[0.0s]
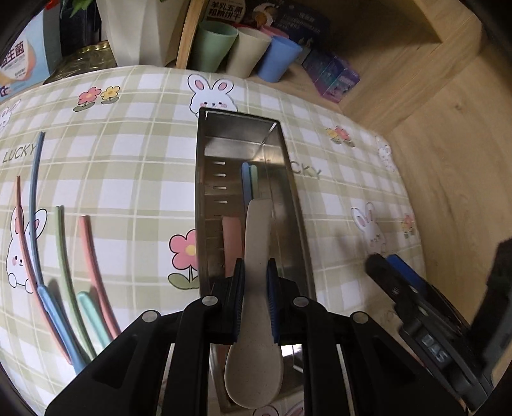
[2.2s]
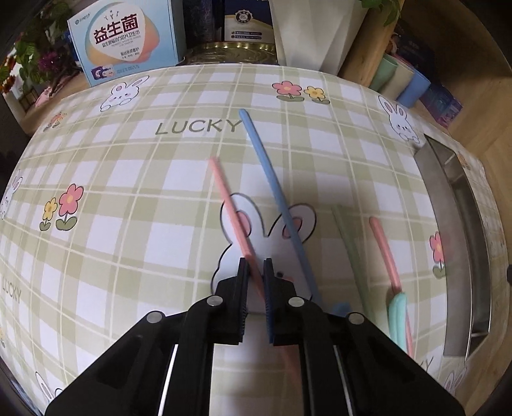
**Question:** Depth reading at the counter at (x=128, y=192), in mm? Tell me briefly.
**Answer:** 149 mm.

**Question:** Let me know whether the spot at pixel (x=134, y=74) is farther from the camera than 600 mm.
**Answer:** no

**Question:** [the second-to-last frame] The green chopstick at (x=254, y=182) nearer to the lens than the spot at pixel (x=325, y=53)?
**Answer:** yes

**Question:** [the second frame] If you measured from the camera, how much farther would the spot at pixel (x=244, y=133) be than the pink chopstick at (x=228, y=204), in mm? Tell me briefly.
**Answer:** by 34 mm

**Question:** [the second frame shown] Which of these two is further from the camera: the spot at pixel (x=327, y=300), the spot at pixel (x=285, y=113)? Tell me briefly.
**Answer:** The spot at pixel (x=285, y=113) is the farther one.

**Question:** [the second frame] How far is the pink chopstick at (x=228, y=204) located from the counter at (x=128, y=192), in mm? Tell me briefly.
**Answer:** That's roughly 94 mm.

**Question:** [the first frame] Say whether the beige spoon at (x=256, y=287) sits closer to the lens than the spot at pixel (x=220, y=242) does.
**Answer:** yes

